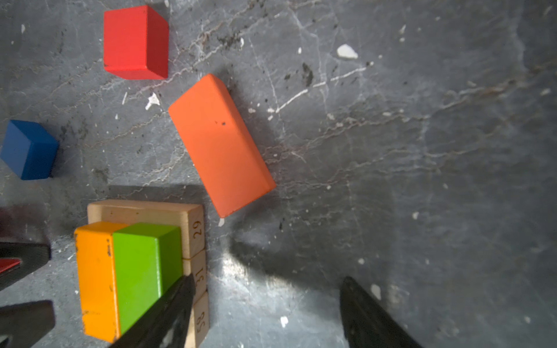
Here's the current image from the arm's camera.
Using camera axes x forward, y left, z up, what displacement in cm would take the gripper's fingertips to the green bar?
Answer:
(-0.1, 5.5, 1.9)
